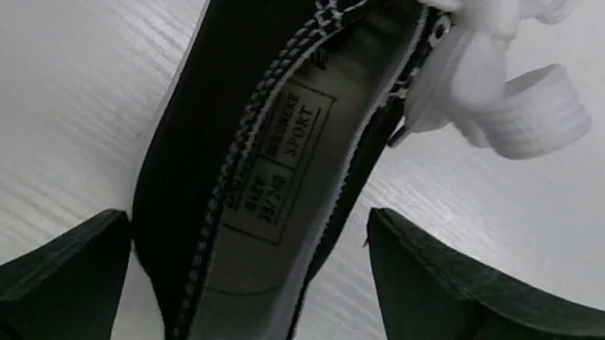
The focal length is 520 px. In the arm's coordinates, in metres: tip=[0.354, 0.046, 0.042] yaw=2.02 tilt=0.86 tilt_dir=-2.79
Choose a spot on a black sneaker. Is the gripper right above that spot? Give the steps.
Black sneaker: at (284, 194)
Spot straight below the gripper: (245, 211)
Offset right in the picture: about 0.013 m
Offset up in the picture: about 0.006 m
Picture right, in the arm's axes = (cos(yaw), sin(yaw)) = (cos(2.02), sin(2.02)) = (-0.434, 0.901)
Picture up, in the arm's axes = (-sin(yaw), cos(yaw)) = (-0.901, -0.434)
Move = offset right * picture right + offset up * picture up = 0.013 * (-0.434, 0.901) + 0.006 * (-0.901, -0.434) = (-0.011, 0.009) m
Goal = tip + move = (0.354, 0.046) + (-0.011, 0.009) = (0.343, 0.055) m
Distance to move = sqrt((-0.011)^2 + 0.009^2) = 0.014 m
Lined up (within 0.02 m)? 0.014 < 0.02, so yes
